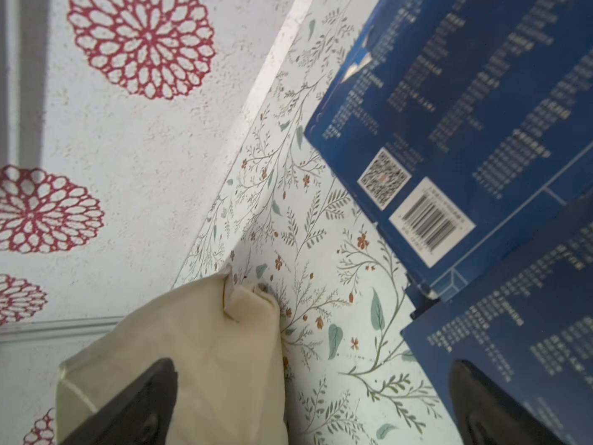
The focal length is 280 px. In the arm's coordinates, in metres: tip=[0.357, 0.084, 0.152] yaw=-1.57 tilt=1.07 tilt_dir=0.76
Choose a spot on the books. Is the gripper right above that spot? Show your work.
Books: pixel (503, 100)
Where the gripper would land: (449, 345)
Gap right in the image ≈ 0.045 m
Gap up in the image ≈ 0.104 m
Image right, in the arm's axes = (cos(yaw), sin(yaw)) = (cos(-1.57), sin(-1.57)) = (0.001, -1.000)
Image up, in the arm's axes = (-sin(yaw), cos(yaw)) = (1.000, 0.001)
Move = gap right · image right + gap up · image up = 0.045 · (0.001, -1.000) + 0.104 · (1.000, 0.001) = (0.104, -0.045) m
New position = tip + move = (0.357, 0.084) + (0.104, -0.045) = (0.461, 0.039) m
Distance to move = √(0.104² + (-0.045)²) = 0.113 m
Lined up (within 0.02 m)? 0.113 ≥ 0.02, so no
